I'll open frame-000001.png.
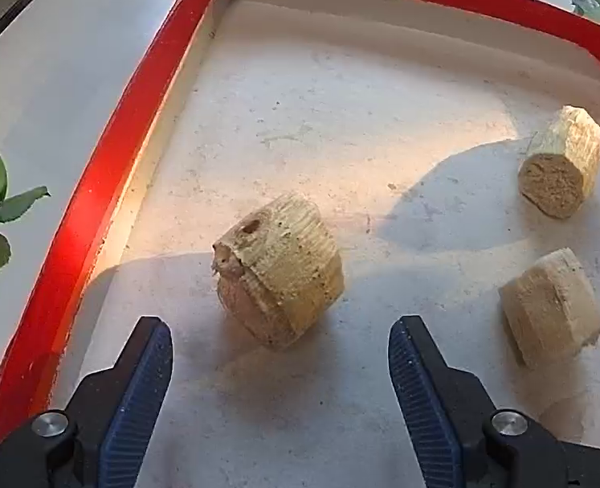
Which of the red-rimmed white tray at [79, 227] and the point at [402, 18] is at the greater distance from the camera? The point at [402, 18]
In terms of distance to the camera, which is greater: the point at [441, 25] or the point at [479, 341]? The point at [441, 25]
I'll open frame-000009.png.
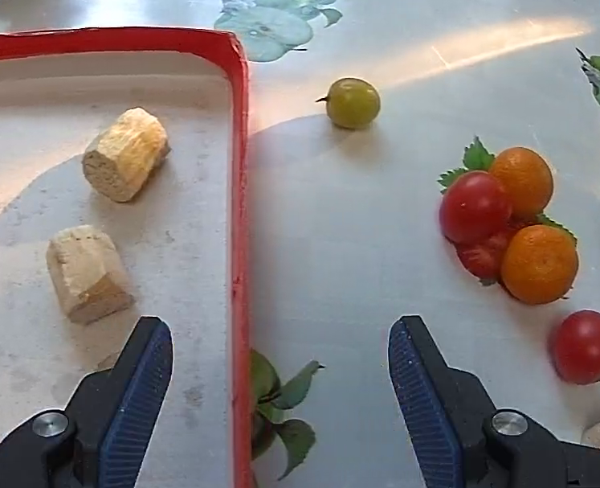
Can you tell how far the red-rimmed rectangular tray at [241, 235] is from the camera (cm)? About 18.2 cm
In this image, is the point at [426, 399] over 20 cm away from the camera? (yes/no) No
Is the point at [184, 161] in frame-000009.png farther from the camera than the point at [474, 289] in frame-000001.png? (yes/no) Yes
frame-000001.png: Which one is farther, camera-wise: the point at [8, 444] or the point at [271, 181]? The point at [271, 181]
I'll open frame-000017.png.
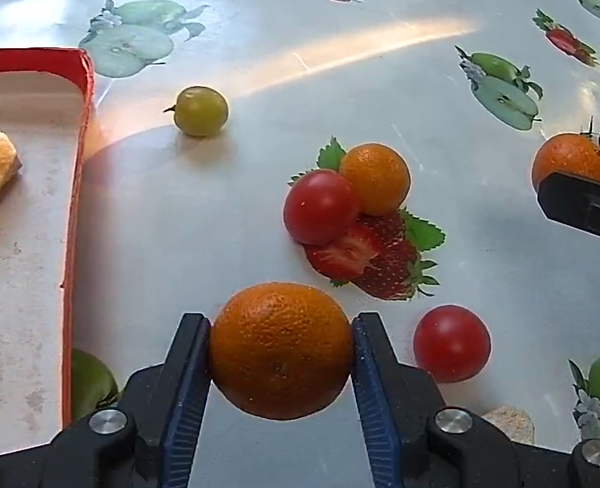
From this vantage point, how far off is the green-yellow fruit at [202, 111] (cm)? About 23.6 cm
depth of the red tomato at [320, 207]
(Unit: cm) About 21.0 cm
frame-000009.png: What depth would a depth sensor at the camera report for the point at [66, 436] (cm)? About 7.5 cm
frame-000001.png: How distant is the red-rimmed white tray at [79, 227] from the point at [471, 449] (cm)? About 11.4 cm
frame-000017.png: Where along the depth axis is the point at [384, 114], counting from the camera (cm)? About 29.0 cm
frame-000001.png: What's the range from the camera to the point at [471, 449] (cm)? About 7.6 cm
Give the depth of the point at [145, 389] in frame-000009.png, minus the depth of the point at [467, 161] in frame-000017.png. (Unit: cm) -18.3 cm
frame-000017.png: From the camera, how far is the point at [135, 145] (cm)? About 23.8 cm
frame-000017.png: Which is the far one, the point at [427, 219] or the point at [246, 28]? The point at [246, 28]
